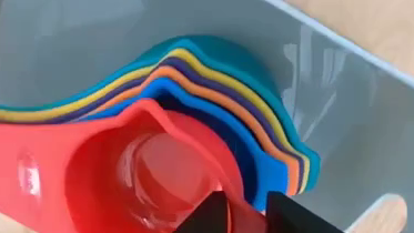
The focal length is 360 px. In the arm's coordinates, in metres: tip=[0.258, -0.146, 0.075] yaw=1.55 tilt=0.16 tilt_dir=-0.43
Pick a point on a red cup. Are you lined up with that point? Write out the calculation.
Red cup: at (112, 191)
Spot straight below the gripper: (248, 207)
Offset right in the image ≈ -0.049 m
Offset up in the image ≈ -0.010 m (measured parallel to the ground, though from here the point appears above the landing spot)
Image right, in the arm's axes = (cos(yaw), sin(yaw)) = (cos(1.55), sin(1.55)) = (0.021, 1.000)
Image up, in the arm's axes = (-sin(yaw), cos(yaw)) = (-1.000, 0.021)
Move = offset right · image right + offset up · image up = -0.049 · (0.021, 1.000) + (-0.010) · (-1.000, 0.021) = (0.009, -0.049) m
Goal = tip + move = (0.258, -0.146) + (0.009, -0.049) = (0.267, -0.195) m
Length of the move = √(0.009² + (-0.049)²) = 0.050 m
Lined up (within 0.02 m)? 0.050 ≥ 0.02, so no
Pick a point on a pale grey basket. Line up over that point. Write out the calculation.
Pale grey basket: at (390, 136)
Spot straight below the gripper: (248, 207)
Offset right in the image ≈ 0.069 m
Offset up in the image ≈ -0.010 m (measured parallel to the ground, though from here the point appears above the landing spot)
Image right, in the arm's axes = (cos(yaw), sin(yaw)) = (cos(1.55), sin(1.55)) = (0.021, 1.000)
Image up, in the arm's axes = (-sin(yaw), cos(yaw)) = (-1.000, 0.021)
Move = offset right · image right + offset up · image up = 0.069 · (0.021, 1.000) + (-0.010) · (-1.000, 0.021) = (0.011, 0.069) m
Goal = tip + move = (0.258, -0.146) + (0.011, 0.069) = (0.269, -0.077) m
Length of the move = √(0.011² + 0.069²) = 0.070 m
Lined up already (within 0.02 m)? 0.070 ≥ 0.02, so no
